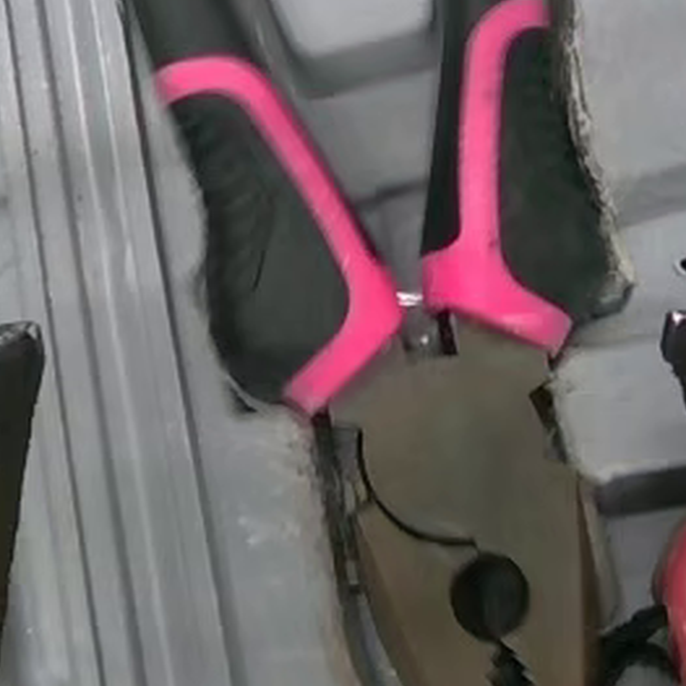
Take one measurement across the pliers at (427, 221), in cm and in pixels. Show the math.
Real span ≈ 5.0 cm
Edge pixels: (203, 270), (588, 187)
Apparent span = √((588 - 203)² + (270 - 187)²) = 394 px
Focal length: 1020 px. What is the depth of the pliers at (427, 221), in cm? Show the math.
Depth = focal length × real span / apparent span = 1020 × 5.0 / 394 = 12.9 cm
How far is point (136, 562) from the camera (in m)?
0.128
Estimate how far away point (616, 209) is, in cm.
13.2
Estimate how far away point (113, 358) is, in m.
0.133
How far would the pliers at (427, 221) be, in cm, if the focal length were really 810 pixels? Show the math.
Depth = focal length × real span / apparent span = 810 × 5.0 / 394 = 10.3 cm
